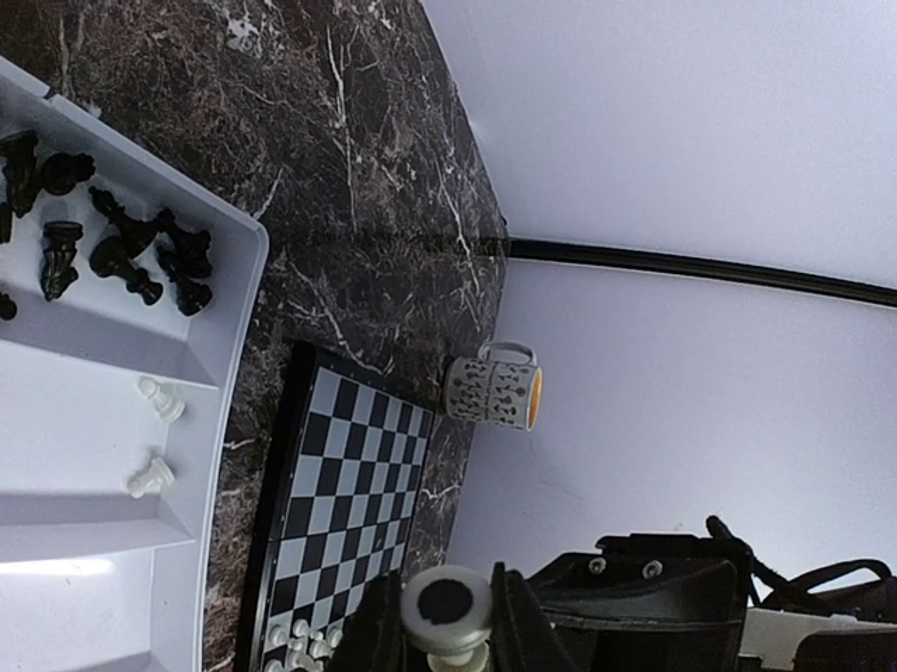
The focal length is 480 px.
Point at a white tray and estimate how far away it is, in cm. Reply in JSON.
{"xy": [94, 532], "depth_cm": 17.3}
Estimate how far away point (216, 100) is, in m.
0.226
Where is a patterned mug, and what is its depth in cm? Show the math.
Location: (494, 388)
Edge pixels: (449, 374), (540, 390)
Size in pixels = sqrt((540 - 449)**2 + (390 - 374)**2) = 92 px
True size ~ 12.2 cm
Distance from the camera = focal length * true size / size in pixels = 480 * 12.2 / 92 = 63.7 cm
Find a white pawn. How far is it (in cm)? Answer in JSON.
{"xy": [157, 475], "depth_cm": 20.9}
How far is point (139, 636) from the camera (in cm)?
19.8
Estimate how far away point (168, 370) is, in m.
0.219
